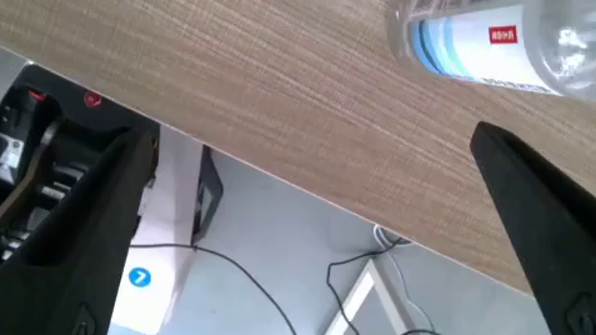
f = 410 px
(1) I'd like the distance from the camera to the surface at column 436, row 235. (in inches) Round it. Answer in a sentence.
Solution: Seen from the camera, the surface at column 436, row 235 lies at a depth of 12 in.
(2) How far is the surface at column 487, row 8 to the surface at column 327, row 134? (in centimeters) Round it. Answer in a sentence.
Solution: A string stretched from the surface at column 487, row 8 to the surface at column 327, row 134 would measure 14 cm.
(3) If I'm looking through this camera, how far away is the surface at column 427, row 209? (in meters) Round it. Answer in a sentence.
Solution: The distance between the lens and the surface at column 427, row 209 is 0.31 m.
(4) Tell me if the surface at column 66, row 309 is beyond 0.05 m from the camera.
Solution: yes
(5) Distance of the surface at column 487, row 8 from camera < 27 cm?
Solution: yes
